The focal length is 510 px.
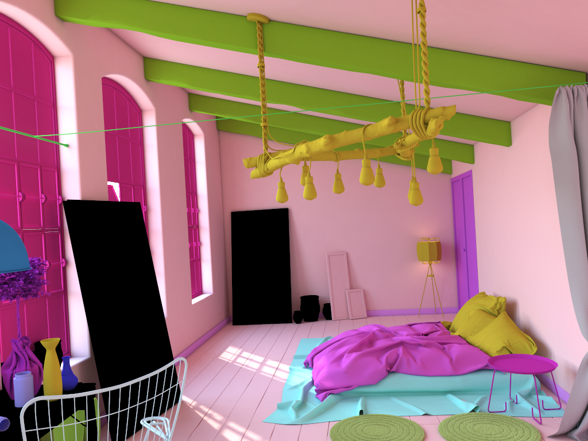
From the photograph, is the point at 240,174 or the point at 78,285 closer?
the point at 78,285

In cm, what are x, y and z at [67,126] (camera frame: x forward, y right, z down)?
(486, -216, -96)

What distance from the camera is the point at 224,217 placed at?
10231 mm

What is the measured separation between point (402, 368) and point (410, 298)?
4535 mm

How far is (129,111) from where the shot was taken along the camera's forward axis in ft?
21.5

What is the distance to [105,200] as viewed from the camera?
209 inches

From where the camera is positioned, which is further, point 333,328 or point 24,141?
point 333,328

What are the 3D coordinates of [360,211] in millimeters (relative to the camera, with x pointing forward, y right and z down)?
(9927, 1304, -288)

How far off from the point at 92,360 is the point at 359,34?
3.86m

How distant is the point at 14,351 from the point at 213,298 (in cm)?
591

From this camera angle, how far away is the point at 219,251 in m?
9.80

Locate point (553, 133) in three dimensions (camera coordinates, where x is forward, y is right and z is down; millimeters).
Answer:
(3931, 2001, -717)

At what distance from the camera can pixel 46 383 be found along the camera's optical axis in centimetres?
322

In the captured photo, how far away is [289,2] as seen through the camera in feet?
12.8

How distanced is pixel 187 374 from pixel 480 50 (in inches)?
200

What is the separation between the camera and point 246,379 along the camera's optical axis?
20.4 ft

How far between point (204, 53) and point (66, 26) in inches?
60.8

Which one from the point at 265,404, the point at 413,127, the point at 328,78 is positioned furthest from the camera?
the point at 328,78

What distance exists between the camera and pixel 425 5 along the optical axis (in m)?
3.49

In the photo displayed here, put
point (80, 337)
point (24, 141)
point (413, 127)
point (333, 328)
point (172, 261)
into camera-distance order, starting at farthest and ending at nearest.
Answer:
point (333, 328), point (172, 261), point (80, 337), point (24, 141), point (413, 127)

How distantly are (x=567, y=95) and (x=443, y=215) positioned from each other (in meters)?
6.04

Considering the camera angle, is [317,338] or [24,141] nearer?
[24,141]

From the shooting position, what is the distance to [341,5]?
376cm
